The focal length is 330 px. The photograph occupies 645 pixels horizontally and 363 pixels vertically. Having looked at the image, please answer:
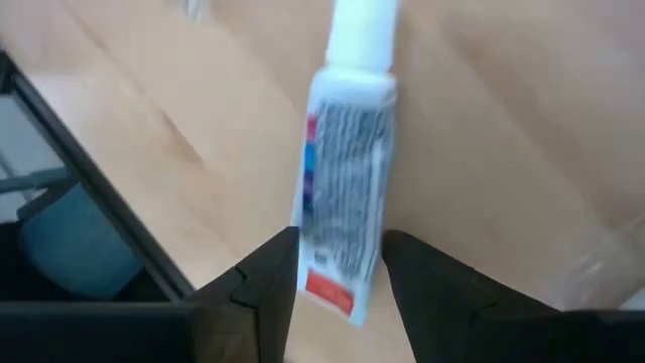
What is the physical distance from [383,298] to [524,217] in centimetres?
5.1

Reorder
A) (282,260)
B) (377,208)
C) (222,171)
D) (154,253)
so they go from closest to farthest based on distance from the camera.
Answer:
(282,260) → (377,208) → (222,171) → (154,253)

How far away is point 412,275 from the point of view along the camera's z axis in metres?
0.085

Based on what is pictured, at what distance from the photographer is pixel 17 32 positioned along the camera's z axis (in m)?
0.138

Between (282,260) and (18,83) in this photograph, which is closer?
(282,260)

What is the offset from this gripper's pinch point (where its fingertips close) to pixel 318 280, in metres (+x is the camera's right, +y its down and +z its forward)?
(-0.011, 0.015, 0.004)

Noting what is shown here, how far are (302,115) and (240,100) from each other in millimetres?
23

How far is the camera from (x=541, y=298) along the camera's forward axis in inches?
3.59

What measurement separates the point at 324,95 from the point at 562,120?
0.061 m

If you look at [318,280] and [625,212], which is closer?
[625,212]

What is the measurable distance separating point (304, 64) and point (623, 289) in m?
0.105

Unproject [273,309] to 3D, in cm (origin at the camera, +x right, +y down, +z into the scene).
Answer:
(-1.0, 2.6, 6.8)

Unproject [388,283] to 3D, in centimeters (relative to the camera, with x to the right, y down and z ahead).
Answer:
(2.2, 3.3, 10.8)

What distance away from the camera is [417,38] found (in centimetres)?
8.4

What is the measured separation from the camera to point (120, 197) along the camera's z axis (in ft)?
0.473

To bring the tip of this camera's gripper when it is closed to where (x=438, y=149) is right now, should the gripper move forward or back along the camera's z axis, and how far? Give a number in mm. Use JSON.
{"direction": "back", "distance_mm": 19}

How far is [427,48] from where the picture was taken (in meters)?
0.084

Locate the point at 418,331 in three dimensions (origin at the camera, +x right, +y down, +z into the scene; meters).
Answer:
(0.025, 0.037, 0.082)

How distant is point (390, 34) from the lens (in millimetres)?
85

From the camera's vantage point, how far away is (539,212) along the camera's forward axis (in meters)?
0.085

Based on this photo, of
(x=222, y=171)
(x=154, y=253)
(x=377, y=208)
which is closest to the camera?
(x=377, y=208)

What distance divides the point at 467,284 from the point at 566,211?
3.9cm

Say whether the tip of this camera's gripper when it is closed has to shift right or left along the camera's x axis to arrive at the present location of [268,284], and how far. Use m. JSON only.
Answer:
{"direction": "left", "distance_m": 0.021}

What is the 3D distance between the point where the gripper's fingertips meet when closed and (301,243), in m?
0.017

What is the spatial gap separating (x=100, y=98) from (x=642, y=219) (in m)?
0.181

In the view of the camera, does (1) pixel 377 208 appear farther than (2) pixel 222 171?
No

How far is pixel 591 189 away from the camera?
0.262ft
